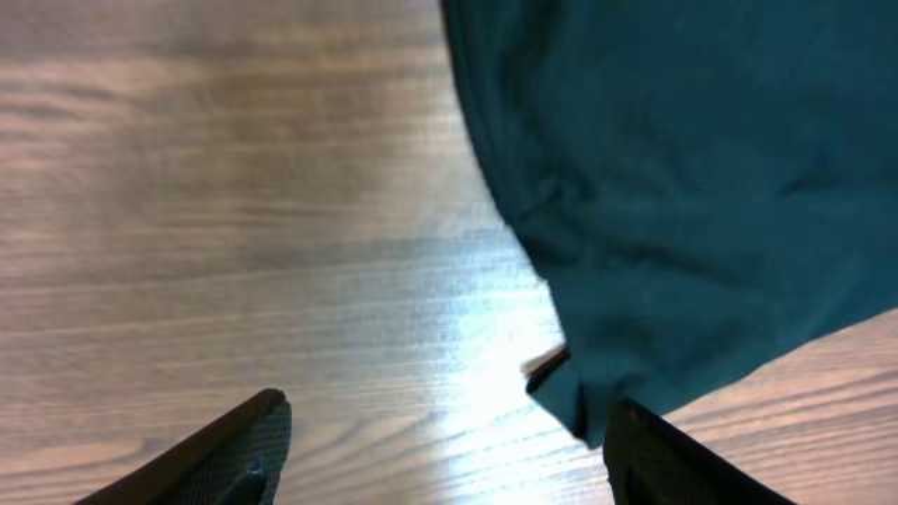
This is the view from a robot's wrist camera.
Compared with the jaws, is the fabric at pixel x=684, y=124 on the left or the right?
right
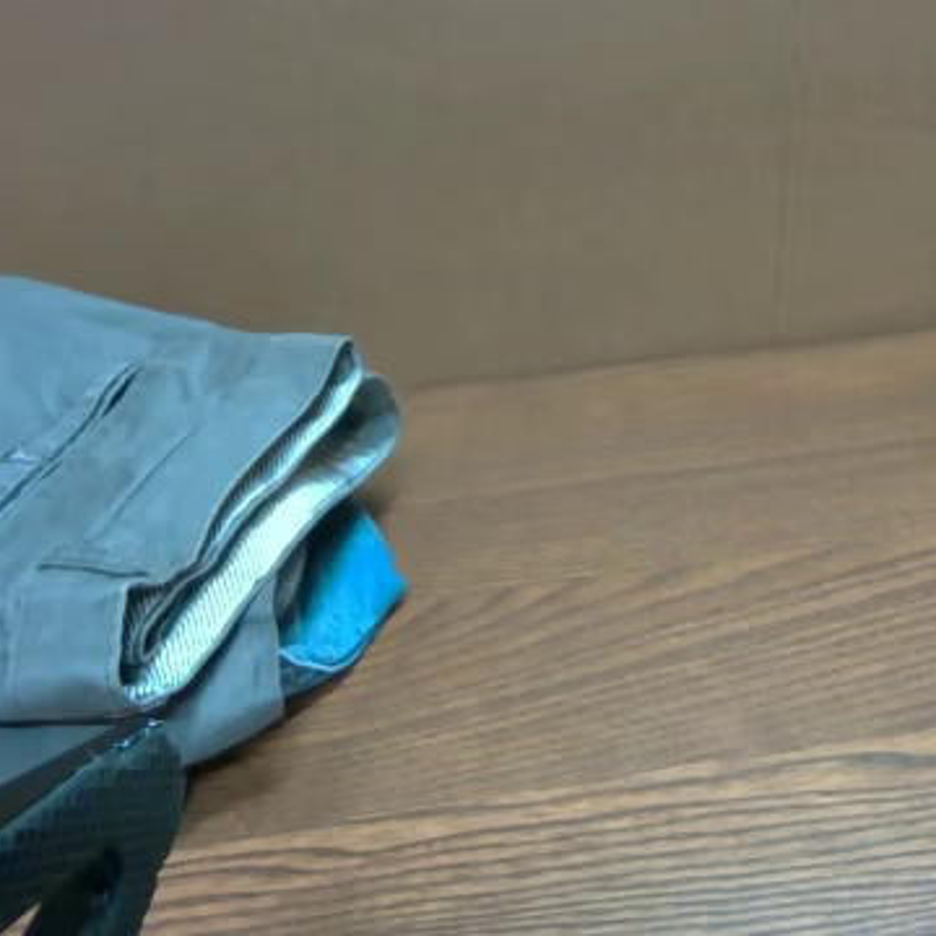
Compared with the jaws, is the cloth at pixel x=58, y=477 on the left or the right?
left
